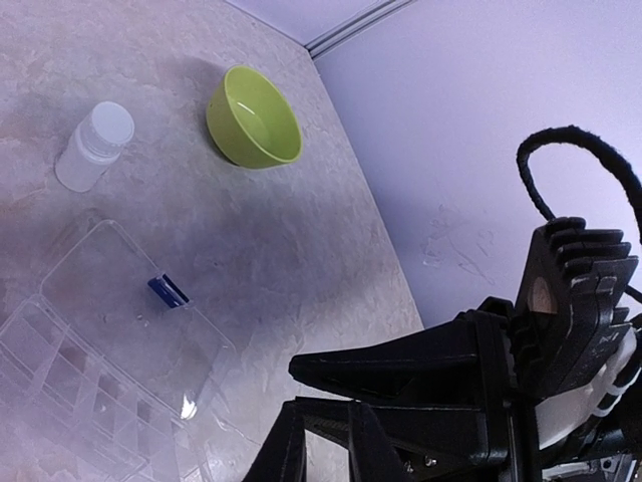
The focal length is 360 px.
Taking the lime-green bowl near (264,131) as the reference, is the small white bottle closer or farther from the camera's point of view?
Closer.
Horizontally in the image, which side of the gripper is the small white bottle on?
Left.
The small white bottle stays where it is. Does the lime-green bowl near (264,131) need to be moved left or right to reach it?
Left.
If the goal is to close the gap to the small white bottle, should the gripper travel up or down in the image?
Up.
